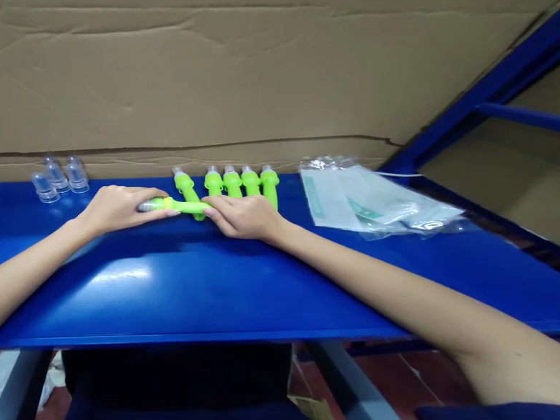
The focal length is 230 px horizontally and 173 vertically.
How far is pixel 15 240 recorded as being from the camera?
25.1cm

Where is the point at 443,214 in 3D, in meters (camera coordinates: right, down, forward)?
(0.216, 0.011, 0.531)

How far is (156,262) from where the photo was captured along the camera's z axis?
0.283 m

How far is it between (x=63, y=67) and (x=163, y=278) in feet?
1.337

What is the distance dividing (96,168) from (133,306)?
36.7 centimetres

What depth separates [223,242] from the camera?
0.352m

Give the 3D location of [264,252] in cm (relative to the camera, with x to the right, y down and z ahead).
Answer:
(-1.8, 7.8, 36.1)

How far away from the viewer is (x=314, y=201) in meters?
0.518

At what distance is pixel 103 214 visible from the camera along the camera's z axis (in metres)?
0.225

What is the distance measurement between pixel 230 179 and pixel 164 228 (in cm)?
19.4

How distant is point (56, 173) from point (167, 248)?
290mm

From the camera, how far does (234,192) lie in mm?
450

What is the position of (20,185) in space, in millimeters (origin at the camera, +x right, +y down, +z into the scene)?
(-518, -82, 314)

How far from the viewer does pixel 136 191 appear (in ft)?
0.819

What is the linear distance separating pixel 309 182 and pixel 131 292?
17.31 inches

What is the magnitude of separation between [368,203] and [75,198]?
22.08 inches

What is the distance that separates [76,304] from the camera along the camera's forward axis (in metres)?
0.195

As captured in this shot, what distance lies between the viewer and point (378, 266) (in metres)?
0.351
